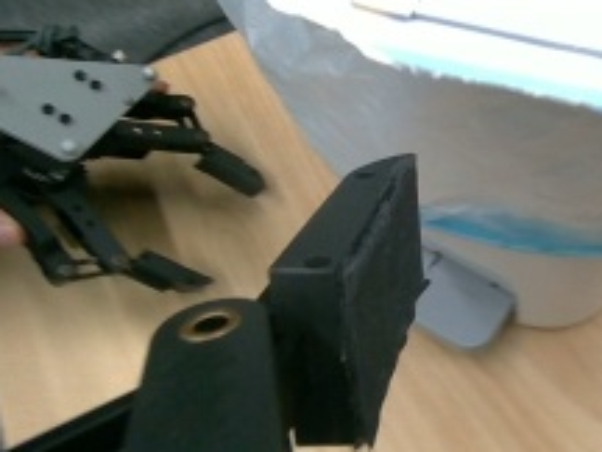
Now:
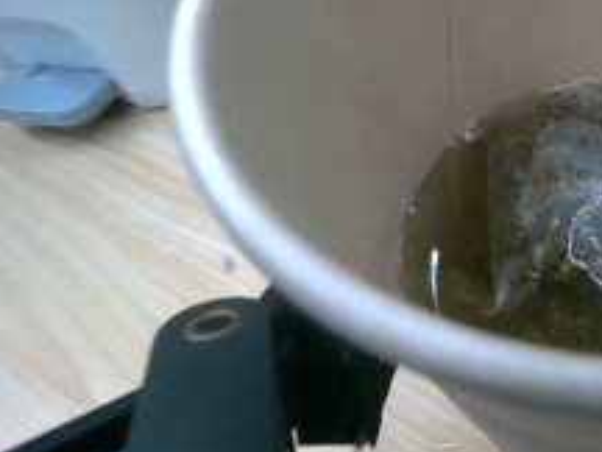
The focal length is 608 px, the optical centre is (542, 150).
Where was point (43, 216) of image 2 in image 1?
[421, 448]
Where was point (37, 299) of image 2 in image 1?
out of view
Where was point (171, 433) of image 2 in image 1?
on the gripper
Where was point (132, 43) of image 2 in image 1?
[556, 296]
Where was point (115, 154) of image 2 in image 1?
[491, 381]
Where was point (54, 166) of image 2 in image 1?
[430, 373]
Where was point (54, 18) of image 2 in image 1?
[503, 271]
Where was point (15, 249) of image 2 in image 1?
out of view
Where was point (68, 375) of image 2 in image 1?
out of view
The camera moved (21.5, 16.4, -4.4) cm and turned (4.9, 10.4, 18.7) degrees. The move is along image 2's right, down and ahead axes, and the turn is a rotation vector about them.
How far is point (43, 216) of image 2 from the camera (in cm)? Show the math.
In image 1: (421, 448)
Lens distortion: too large to triangulate
Depth ≈ 32.9 cm
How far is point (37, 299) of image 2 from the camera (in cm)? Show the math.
In image 1: out of view, so can't triangulate
Depth ≈ 29.6 cm
